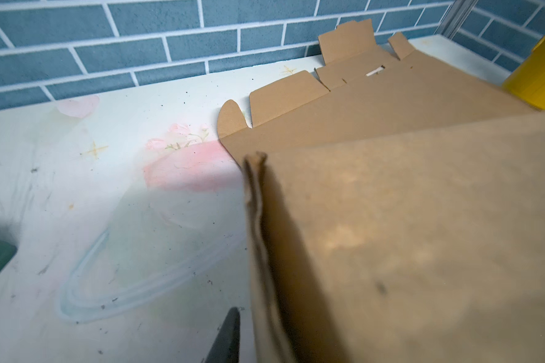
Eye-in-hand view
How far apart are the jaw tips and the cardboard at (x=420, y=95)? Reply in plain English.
The cardboard at (x=420, y=95) lies roughly 44.9 centimetres from the fingertips.
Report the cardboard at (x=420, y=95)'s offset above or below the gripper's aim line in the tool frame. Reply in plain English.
In the end effector's frame, the vertical correction needed to align with the cardboard at (x=420, y=95) is 7.3 centimetres up.
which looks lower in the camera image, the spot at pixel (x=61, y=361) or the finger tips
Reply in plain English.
The spot at pixel (x=61, y=361) is lower in the camera image.
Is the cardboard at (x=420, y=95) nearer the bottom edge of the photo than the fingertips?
No.
